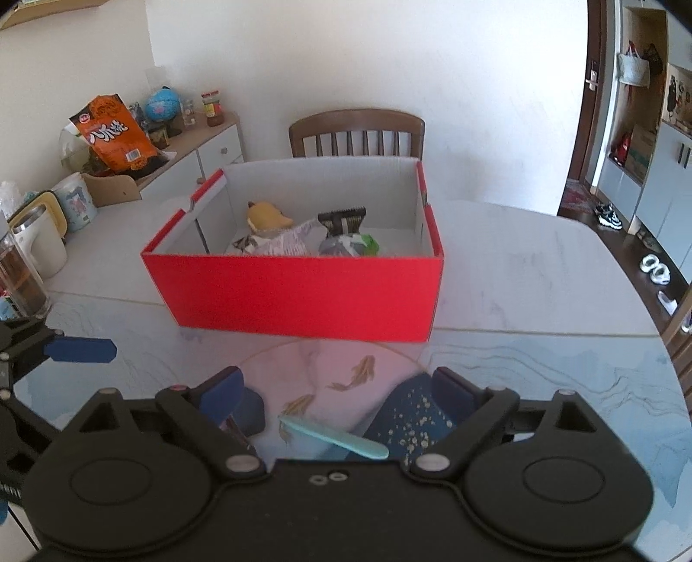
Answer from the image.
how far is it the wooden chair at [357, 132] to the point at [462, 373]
~37.8 inches
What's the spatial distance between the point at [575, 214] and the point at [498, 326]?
~90.8 inches
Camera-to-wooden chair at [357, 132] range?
~39.4 inches
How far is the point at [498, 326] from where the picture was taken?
~12.3 inches
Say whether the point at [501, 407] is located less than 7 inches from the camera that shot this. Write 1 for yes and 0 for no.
1
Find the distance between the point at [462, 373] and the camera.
~10.9 inches
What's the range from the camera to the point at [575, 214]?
~73.2 inches
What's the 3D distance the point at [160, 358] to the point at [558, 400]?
~13.9 inches
